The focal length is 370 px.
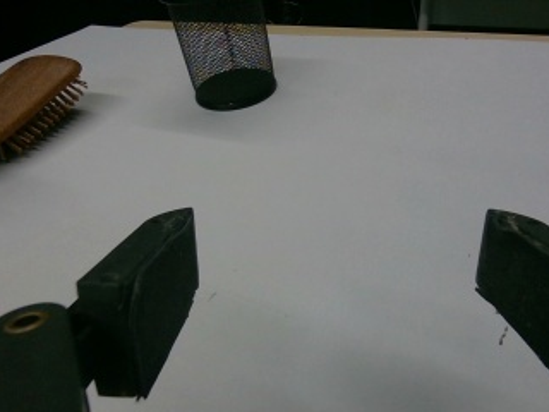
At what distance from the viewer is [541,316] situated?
0.073 metres

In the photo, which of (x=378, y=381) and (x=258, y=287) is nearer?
(x=378, y=381)

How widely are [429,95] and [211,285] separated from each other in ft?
0.818

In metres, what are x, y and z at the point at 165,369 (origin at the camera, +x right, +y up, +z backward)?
(-0.049, -0.075, -0.174)

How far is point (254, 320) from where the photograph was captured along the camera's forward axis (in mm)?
185

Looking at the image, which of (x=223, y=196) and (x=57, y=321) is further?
(x=223, y=196)

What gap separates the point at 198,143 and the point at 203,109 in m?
0.061

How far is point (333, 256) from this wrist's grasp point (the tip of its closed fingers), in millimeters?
97

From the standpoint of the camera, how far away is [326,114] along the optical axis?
1.053ft

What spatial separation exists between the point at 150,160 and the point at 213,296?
15.4cm

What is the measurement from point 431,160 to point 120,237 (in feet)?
0.703

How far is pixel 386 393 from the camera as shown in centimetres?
14.9

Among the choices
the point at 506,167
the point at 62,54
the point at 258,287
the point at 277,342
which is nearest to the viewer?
the point at 277,342

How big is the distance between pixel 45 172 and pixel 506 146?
1.175 feet

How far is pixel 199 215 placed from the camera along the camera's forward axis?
0.819 feet

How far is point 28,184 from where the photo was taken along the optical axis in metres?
0.310

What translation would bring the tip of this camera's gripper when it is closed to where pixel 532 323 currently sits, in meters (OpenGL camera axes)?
(0.037, -0.017, 0.036)

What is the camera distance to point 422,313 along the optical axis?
0.171 m

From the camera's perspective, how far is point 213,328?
18.5cm

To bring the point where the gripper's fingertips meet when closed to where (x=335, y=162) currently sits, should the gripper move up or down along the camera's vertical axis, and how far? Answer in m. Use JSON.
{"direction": "up", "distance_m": 0.040}

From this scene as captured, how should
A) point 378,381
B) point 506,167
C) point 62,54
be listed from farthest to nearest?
point 62,54, point 506,167, point 378,381

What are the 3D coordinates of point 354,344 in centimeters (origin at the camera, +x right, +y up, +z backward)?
(3.6, -6.3, -16.6)

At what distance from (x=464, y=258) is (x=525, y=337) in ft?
0.394

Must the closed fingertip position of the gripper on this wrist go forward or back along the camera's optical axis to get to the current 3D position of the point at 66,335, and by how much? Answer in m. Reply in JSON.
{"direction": "back", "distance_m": 0.053}

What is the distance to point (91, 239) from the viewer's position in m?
0.248

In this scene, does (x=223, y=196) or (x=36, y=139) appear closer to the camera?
(x=223, y=196)

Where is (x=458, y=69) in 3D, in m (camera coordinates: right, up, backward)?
(0.179, 0.132, -0.347)
